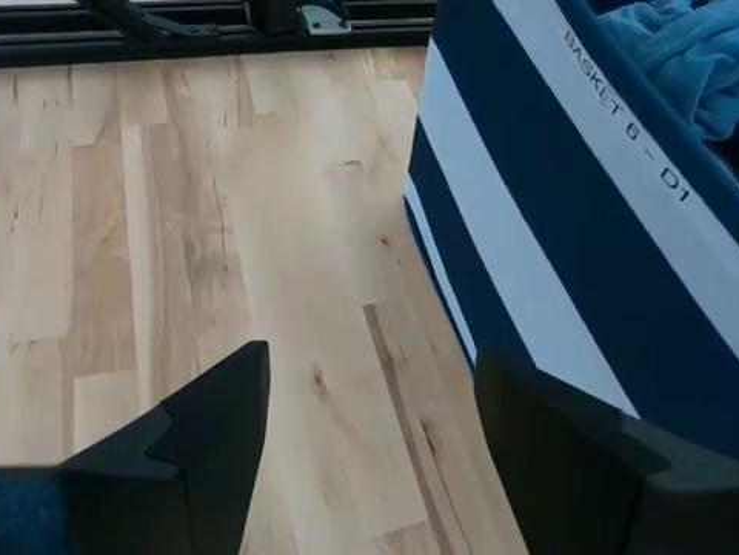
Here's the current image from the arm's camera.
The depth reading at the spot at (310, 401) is 14 inches.
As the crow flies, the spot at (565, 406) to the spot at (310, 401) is 12 inches.
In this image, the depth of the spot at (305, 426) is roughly 14 inches.
